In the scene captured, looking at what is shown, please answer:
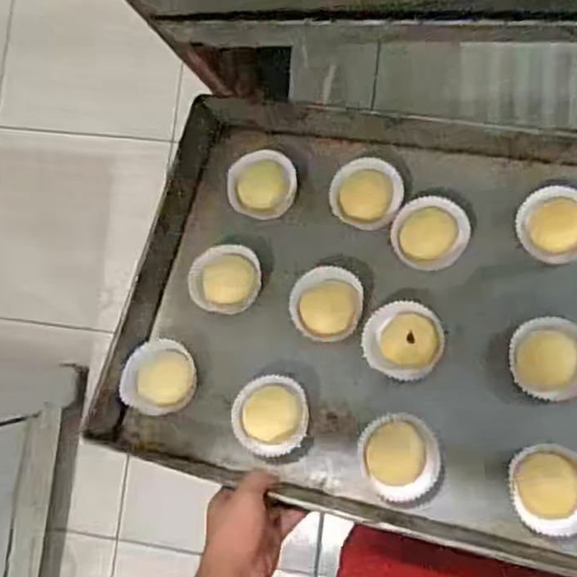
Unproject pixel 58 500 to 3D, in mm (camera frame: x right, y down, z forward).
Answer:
(-434, 403, 1284)

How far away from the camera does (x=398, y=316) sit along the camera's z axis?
67.8 cm

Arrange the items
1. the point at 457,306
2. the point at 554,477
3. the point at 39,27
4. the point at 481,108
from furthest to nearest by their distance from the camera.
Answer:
the point at 39,27 → the point at 481,108 → the point at 457,306 → the point at 554,477

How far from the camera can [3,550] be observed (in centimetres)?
112.5

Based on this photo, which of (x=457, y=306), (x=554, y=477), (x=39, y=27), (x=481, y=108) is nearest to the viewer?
(x=554, y=477)

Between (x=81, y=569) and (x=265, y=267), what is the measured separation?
2.818ft

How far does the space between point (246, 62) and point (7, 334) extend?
97.6 centimetres

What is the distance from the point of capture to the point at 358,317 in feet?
2.283

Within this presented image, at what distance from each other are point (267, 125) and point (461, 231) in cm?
25.3

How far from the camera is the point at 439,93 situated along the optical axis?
1.213 meters

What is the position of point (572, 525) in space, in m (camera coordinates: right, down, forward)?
(0.264, 0.221, 0.593)

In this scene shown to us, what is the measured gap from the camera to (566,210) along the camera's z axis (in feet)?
2.139

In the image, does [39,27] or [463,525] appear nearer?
[463,525]

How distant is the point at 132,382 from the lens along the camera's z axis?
0.715m

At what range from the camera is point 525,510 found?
1.975 ft

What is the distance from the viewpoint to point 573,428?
2.017ft

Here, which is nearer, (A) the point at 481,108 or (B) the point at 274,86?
(B) the point at 274,86

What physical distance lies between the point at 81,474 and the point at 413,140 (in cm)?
97.1

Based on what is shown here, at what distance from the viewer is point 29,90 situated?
4.651 feet

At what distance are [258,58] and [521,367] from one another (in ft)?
1.440

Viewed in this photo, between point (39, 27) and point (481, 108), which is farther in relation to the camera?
point (39, 27)

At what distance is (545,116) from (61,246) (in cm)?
106.7

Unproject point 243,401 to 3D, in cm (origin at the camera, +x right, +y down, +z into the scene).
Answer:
(-4.5, 11.5, 67.7)
